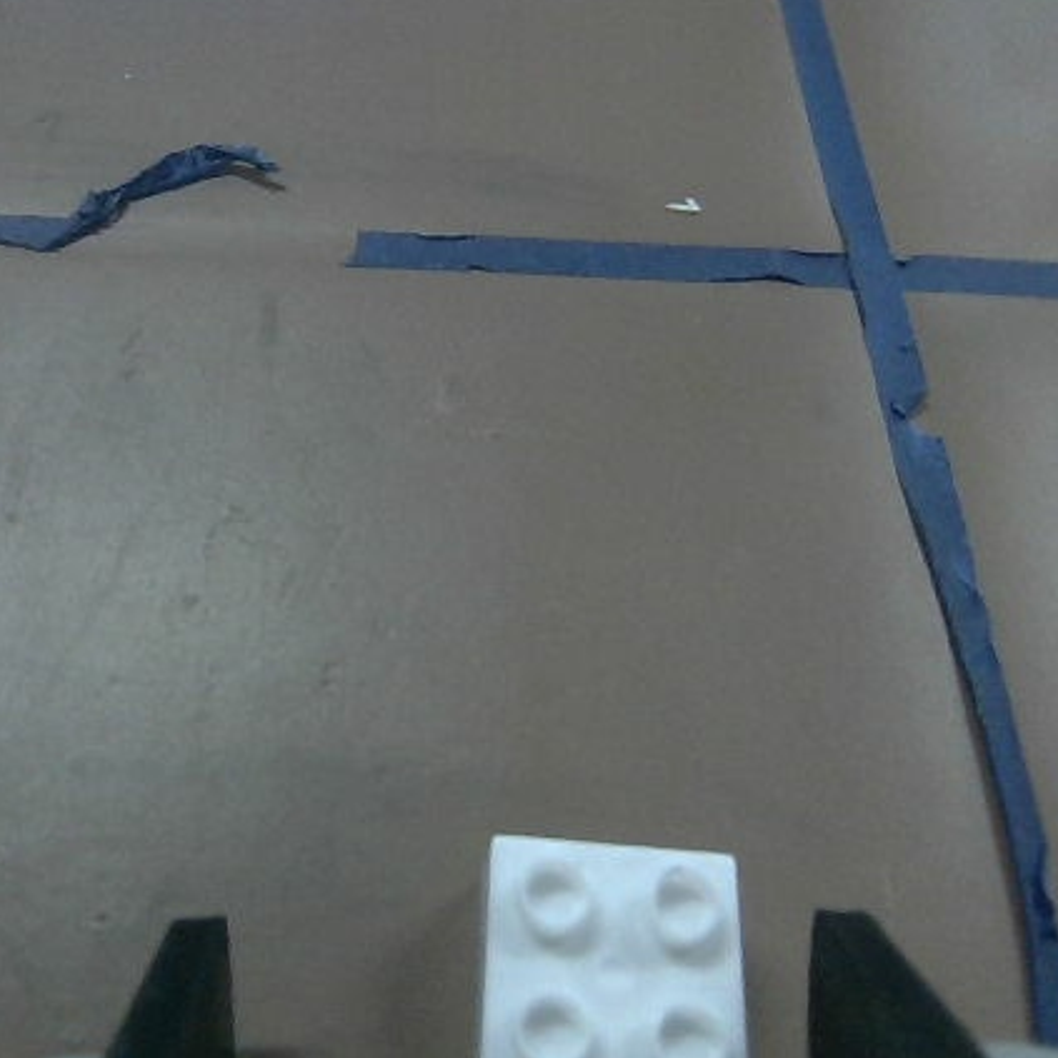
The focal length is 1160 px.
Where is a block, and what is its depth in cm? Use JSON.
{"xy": [611, 979], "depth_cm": 13.8}
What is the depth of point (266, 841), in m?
0.166
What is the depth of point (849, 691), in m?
0.182
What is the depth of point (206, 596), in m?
0.188
